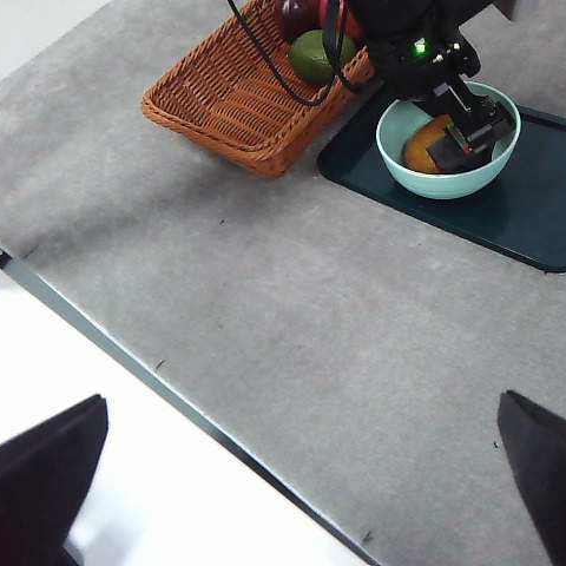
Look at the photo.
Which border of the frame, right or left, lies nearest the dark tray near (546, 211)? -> right
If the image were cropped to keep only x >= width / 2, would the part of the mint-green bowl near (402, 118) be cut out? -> no
